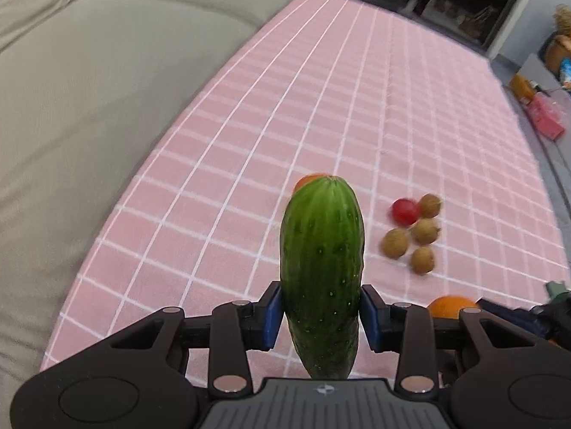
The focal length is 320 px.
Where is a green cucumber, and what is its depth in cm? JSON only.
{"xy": [322, 266], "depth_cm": 11.5}
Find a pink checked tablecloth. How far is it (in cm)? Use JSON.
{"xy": [366, 99], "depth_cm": 46.5}
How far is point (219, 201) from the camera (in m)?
0.294
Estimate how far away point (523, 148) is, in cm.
55.3
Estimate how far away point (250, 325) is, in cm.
10.1
